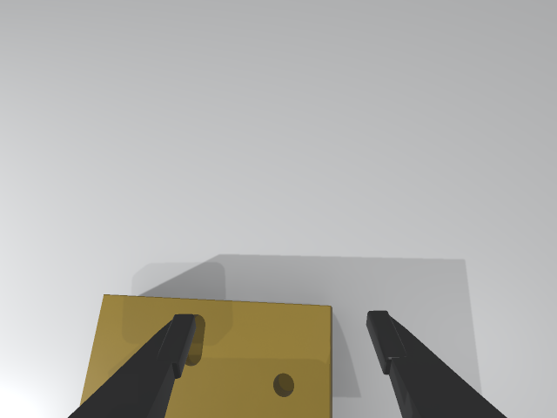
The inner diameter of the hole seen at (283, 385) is 0.011 meters.
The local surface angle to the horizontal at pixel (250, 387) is 0 deg.
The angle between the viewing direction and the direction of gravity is 22 deg.
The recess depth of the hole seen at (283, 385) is 0.016 meters.
